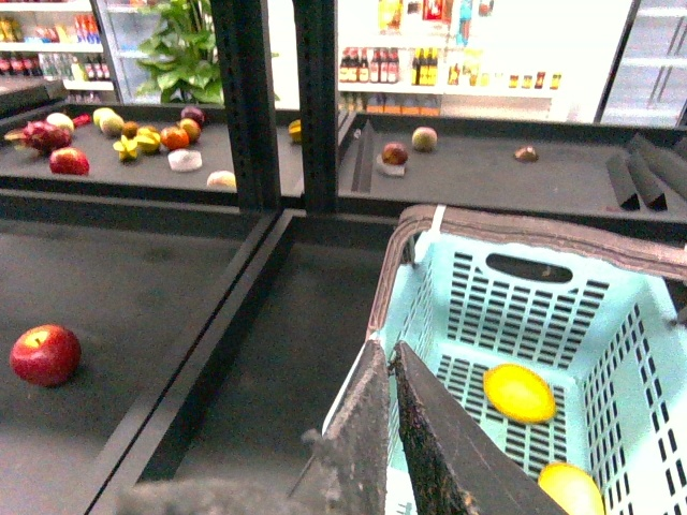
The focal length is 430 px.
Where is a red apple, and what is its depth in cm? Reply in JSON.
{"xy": [46, 355], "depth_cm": 57.4}
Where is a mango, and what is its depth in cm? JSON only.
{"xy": [571, 488], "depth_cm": 41.7}
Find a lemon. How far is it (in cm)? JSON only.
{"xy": [521, 394], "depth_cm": 52.9}
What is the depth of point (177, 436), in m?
0.496
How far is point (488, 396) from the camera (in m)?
0.554
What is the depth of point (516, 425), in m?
0.536
